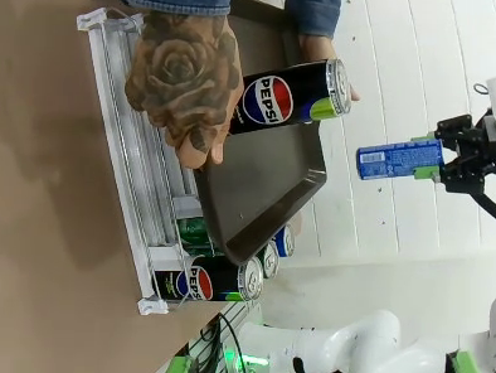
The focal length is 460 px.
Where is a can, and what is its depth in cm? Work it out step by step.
Position in the image: (304, 93)
Endpoints: (282, 71), (292, 124)
Size in the image = sqrt((292 - 282)^2 + (124 - 71)^2) = 54 px
Real size: about 5.5 cm
Depth = focal length * real size / size in the image = 460 * 5.5 / 54 = 46.9 cm
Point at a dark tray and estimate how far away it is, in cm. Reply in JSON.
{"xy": [271, 173], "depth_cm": 61.8}
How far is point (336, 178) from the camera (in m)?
2.05
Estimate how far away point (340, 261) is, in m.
2.13
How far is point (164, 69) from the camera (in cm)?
32.3
